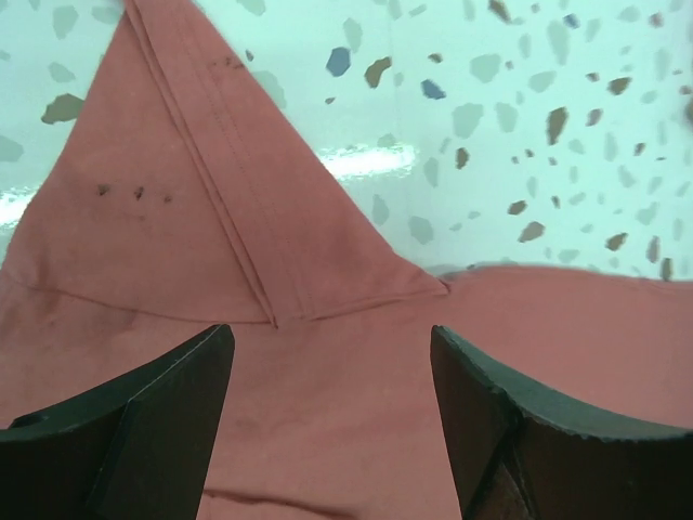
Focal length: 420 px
Query: Estimate the camera's range to the point at column 213, row 185. [centimeters]
Result: ~21 centimetres
Query: Looking at this photo, what's the depth of the point at column 134, row 40 (centimeters)?
Result: ~19 centimetres
Query: Guess how far the point at column 566, row 367 is from the lens. [centimeters]
Result: ~31 centimetres
Query: How big is the depth gap between the point at column 481, row 246 and the point at column 73, row 405 (centimeters)?
Result: ~19 centimetres
